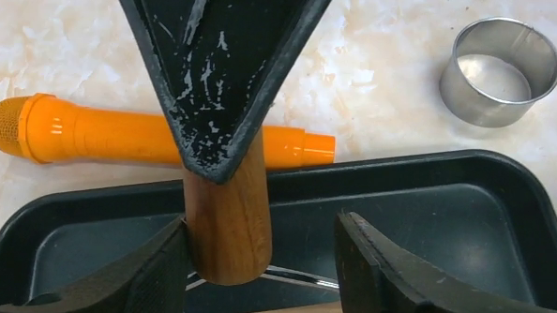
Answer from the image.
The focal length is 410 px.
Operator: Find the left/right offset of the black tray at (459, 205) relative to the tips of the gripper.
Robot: 126 mm to the right
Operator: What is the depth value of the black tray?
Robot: 266 mm
